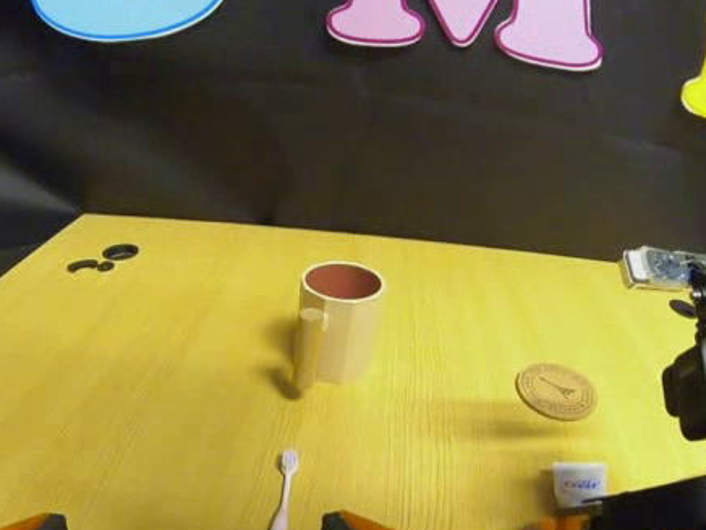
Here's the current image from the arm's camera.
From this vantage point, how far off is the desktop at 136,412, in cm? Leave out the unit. 39
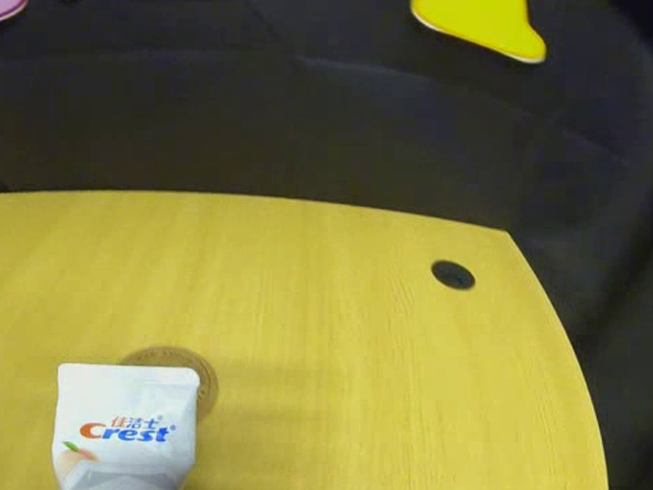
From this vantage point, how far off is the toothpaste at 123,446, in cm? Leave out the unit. 11
